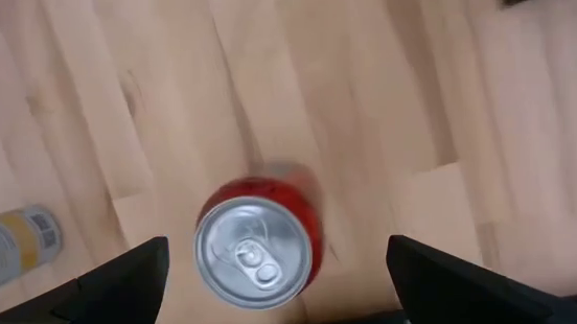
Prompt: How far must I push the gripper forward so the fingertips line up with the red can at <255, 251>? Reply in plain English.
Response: Projected onto the approach axis, the distance from the fingertips to the red can at <255, 251> comes to 37 millimeters.

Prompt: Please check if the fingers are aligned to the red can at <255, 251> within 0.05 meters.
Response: Yes

